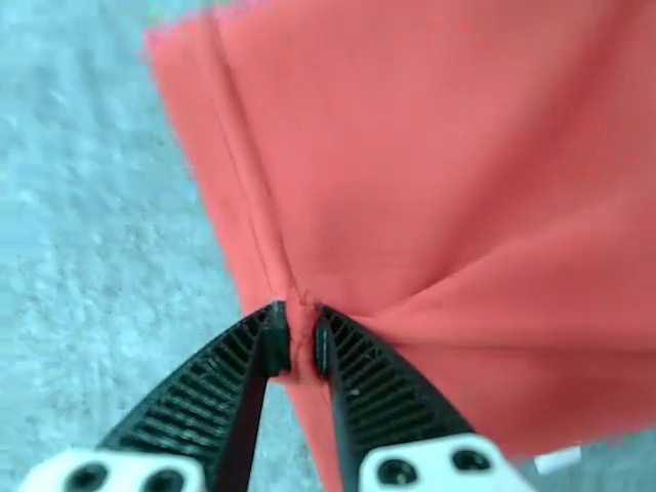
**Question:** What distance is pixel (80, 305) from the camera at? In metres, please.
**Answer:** 0.153 m

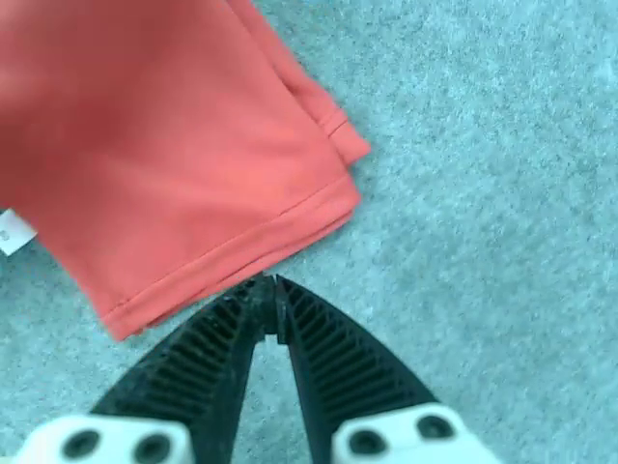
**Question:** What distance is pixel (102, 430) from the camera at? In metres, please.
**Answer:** 0.074 m

